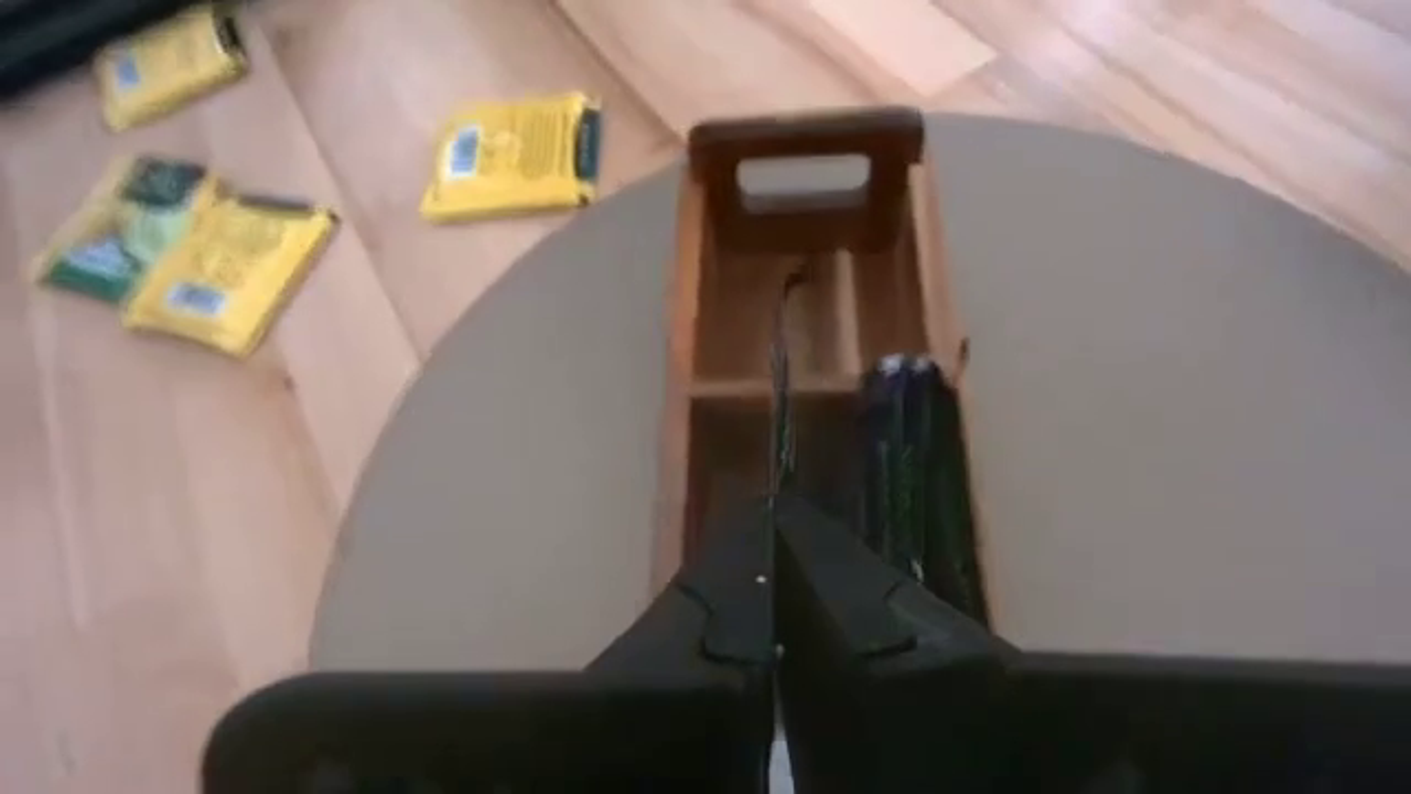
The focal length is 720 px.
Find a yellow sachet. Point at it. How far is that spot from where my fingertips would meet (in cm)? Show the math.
Where the fingertips would meet: at (768, 523), depth ≈ 10.9 cm
Yellow sachet: at (168, 65), depth ≈ 37.5 cm
Ahead = object depth - fingertip depth = 37.5 - 10.9 = 26.6 cm
Right of the fingertips ≈ -29.1 cm
Down from the fingertips ≈ -19.6 cm
Straight-line distance = sqrt(ahead^2 + right^2 + down^2) = sqrt(26.6^2 + (-29.1)^2 + (-19.6)^2) = 44.0 cm
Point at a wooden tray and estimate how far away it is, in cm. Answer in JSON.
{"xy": [860, 232], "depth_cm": 24.3}
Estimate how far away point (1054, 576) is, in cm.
20.3
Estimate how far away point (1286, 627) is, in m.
0.189
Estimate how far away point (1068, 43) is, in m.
0.304
